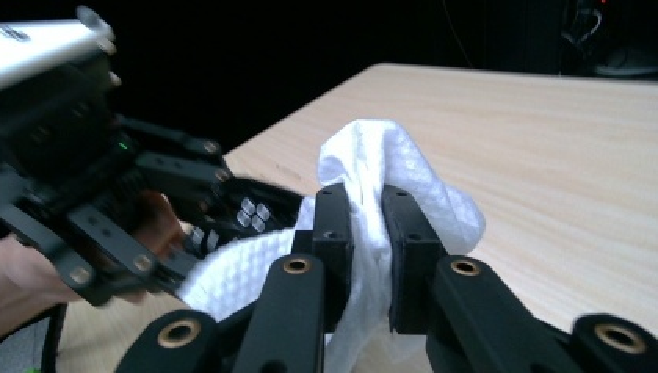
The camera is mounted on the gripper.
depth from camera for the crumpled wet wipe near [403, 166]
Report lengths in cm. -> 11.3 centimeters
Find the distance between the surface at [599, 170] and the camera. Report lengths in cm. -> 28.7 centimeters
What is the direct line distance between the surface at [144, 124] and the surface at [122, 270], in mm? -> 82 millimeters
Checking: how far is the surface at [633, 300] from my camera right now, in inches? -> 8.0 inches
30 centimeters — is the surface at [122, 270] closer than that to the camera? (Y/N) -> Y
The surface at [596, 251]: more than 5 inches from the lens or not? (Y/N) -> Y
